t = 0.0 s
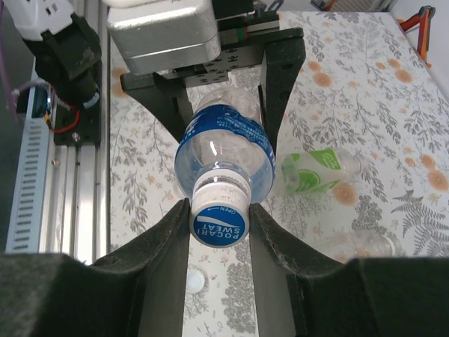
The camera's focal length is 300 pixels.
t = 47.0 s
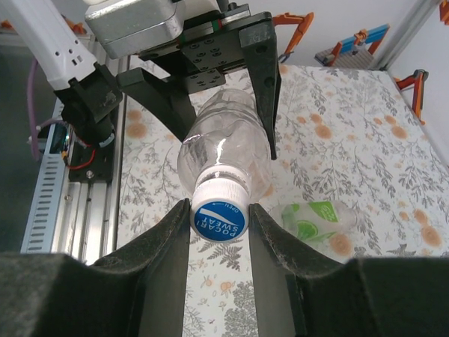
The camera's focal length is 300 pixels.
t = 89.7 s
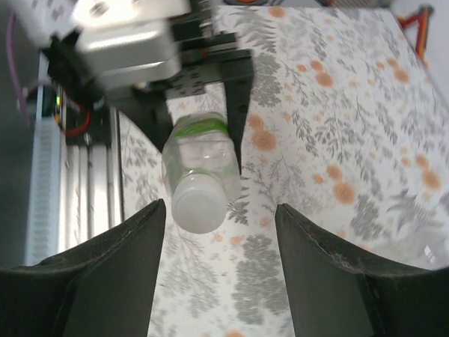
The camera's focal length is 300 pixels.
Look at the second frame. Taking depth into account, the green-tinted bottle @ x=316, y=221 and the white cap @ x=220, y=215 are 38.3 cm apart.
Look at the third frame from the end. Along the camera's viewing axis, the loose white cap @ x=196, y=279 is 40.1 cm out.
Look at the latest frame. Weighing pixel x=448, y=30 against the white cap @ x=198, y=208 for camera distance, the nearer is the white cap @ x=198, y=208.
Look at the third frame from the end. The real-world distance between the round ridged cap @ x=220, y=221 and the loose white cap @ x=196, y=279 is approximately 29.7 cm.
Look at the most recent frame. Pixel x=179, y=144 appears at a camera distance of 21.6 cm.
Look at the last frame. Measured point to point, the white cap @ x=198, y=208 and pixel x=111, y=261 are 9.3 cm apart.
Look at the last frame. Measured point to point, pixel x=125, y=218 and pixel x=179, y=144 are 27.8 cm apart.
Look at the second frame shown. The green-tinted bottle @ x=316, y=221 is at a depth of 46.9 cm.
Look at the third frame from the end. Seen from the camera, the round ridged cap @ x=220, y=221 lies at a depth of 13.6 cm.
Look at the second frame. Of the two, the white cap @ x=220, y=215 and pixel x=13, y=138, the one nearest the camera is the white cap @ x=220, y=215.
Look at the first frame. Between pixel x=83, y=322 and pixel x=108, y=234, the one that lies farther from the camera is pixel x=108, y=234.
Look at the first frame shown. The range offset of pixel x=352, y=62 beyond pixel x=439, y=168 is 11.2 cm.
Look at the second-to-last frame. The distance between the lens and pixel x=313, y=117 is 68.6 cm.
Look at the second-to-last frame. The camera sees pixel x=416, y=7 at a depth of 75.1 cm.
